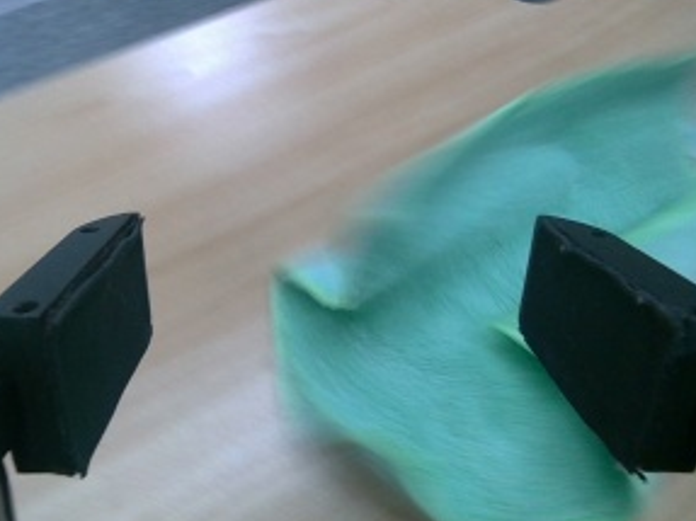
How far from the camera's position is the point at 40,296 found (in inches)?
2.71

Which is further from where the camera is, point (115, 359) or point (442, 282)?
point (442, 282)

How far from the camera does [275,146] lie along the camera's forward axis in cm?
30.1

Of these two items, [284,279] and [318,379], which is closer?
[318,379]

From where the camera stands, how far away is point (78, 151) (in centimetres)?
28.9

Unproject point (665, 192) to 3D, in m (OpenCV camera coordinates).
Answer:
(0.175, -0.038, 0.305)

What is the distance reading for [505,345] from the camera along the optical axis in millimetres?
252

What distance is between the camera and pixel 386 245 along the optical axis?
0.268 metres

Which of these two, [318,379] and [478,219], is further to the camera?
[478,219]

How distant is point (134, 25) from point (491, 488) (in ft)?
4.276

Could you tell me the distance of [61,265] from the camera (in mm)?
77

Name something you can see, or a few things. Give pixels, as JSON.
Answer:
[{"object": "cloth", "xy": [520, 282]}]

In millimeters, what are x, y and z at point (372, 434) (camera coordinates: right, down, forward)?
(10, 74, 227)

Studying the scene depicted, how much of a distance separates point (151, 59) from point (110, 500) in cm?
26.1

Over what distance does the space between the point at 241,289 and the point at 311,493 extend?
9.8cm

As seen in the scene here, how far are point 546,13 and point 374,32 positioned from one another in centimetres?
12.5

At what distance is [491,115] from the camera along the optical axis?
325 mm

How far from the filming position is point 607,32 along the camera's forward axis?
371 millimetres
